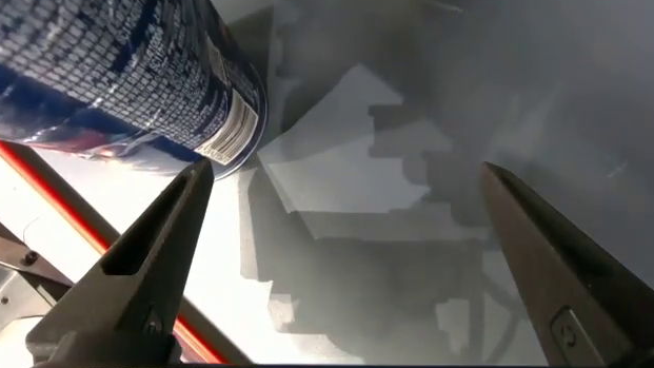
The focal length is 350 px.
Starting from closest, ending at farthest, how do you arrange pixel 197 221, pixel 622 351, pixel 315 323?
pixel 622 351
pixel 197 221
pixel 315 323

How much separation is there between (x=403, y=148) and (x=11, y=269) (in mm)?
362

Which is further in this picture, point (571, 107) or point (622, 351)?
point (571, 107)

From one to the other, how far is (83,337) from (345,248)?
4.38 inches

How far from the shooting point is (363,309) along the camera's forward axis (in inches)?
6.18

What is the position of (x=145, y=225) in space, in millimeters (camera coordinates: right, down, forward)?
(-49, 11, 92)

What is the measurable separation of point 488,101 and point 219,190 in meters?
0.14

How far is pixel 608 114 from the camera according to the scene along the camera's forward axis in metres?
0.17

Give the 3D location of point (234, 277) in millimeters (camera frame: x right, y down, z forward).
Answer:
(-43, 43, 159)

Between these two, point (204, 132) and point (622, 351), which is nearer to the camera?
point (622, 351)

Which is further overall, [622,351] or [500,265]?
[500,265]

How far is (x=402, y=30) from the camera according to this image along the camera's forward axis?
0.17 metres

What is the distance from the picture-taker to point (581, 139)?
169mm

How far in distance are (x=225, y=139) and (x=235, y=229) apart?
0.05 m

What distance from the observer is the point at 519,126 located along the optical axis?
0.554ft

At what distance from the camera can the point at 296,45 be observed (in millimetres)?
173

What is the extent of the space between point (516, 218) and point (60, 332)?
0.371 feet

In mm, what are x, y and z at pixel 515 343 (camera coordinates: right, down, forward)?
(85, 72, 157)

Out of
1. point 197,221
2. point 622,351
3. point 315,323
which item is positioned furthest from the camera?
point 315,323

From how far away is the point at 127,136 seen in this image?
8.8 cm

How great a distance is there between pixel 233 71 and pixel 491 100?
0.12 metres

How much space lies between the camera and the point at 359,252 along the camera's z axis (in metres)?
0.16

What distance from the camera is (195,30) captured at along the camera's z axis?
87 mm
